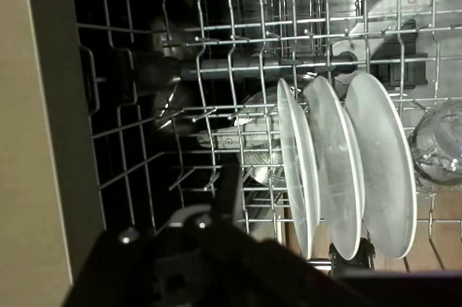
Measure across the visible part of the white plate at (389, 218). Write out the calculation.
Physical size ≈ 17.2 cm
Edges: (369, 74), (398, 257)
Apparent size = √((398 − 369)² + (257 − 74)²) = 185 px
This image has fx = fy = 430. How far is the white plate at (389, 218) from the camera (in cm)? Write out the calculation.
Distance = focal length × physical size / apparent size = 430 × 17.2 / 185 = 40.0 cm
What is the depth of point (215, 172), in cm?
58.7
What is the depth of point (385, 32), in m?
0.52
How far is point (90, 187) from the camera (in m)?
0.30
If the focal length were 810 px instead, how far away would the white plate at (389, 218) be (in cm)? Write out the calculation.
Distance = focal length × physical size / apparent size = 810 × 17.2 / 185 = 75.3 cm
